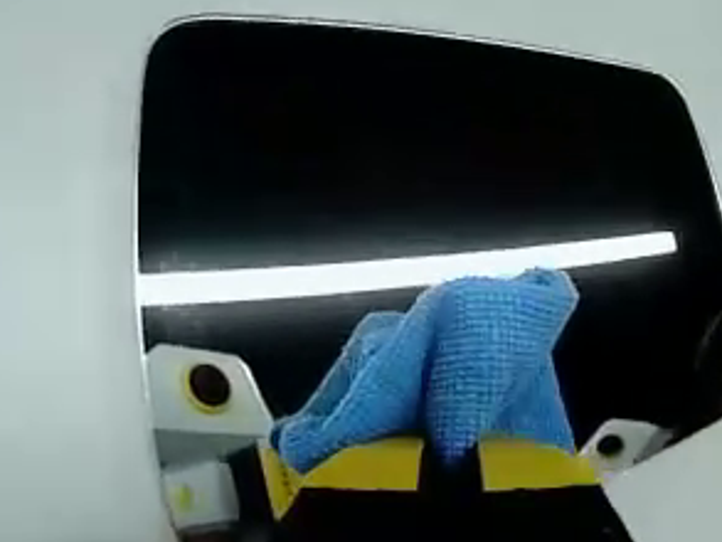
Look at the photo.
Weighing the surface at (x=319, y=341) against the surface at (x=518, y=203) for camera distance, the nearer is the surface at (x=319, y=341).
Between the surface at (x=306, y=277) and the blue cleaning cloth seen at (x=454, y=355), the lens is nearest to the blue cleaning cloth seen at (x=454, y=355).
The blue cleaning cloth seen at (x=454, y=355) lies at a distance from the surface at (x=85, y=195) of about 107 millimeters.
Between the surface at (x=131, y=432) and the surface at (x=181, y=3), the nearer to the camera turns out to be the surface at (x=131, y=432).
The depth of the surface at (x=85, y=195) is 131 millimeters.
